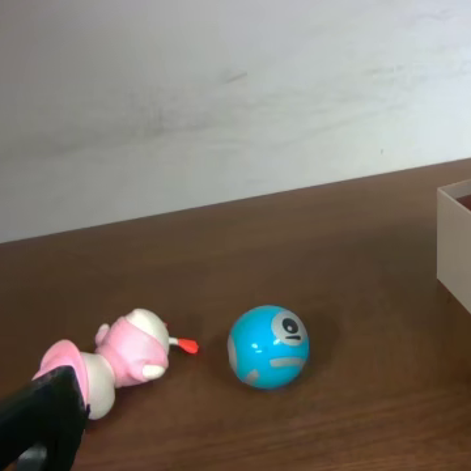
If you push the pink toy @ <127, 361> toward the centre of the photo, on which side of it are you, left or right?
Options: left | right
left

If the image were rotated 180 degrees, which side would the pink toy @ <127, 361> be on, left or right?
Options: right | left
right

